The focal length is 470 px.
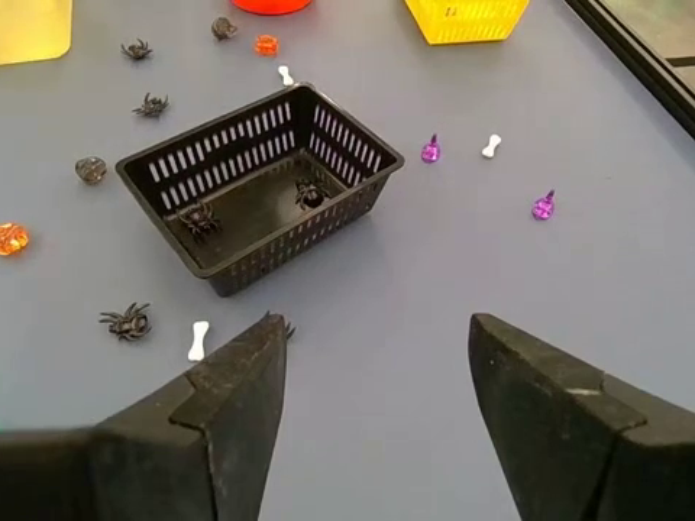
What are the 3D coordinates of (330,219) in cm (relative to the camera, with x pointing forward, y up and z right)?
(30.9, 2.7, -1.1)

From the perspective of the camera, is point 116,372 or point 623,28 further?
point 623,28

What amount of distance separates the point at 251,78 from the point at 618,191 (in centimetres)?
33.6

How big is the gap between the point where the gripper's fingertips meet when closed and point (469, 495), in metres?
0.179

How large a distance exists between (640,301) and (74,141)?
1.463 ft

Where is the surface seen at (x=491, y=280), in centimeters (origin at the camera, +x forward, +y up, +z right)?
(32.6, -1.3, 9.8)

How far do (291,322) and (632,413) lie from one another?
0.811 feet

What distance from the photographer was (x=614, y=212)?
37.1cm

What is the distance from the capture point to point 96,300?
11.72 inches

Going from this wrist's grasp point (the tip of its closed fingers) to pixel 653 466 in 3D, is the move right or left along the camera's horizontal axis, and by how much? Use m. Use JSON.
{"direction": "right", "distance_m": 0.028}

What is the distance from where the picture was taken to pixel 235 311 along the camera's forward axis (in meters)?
0.299

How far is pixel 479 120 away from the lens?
0.428 metres

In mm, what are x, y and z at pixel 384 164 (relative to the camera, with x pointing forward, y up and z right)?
(321, 65, 25)

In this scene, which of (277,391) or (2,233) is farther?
(2,233)

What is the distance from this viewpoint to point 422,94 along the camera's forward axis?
44.6 centimetres

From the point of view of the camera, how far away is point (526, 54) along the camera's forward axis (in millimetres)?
498

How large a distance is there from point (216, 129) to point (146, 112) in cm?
12.2

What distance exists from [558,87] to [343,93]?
0.211 meters

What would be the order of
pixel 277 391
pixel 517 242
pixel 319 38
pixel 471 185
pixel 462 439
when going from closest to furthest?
pixel 277 391
pixel 462 439
pixel 517 242
pixel 471 185
pixel 319 38

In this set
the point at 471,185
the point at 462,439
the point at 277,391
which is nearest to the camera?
the point at 277,391

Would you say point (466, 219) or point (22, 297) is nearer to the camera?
point (22, 297)

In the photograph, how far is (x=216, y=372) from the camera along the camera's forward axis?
0.075 meters

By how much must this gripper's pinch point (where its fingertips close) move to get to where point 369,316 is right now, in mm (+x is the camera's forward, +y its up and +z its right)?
(195, -17, 7)

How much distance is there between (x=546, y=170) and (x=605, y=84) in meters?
0.157

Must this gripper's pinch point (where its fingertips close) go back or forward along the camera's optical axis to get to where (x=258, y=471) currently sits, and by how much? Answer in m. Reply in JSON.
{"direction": "back", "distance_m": 0.030}

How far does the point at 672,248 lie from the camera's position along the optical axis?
1.157 feet

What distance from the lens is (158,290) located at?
0.305 m
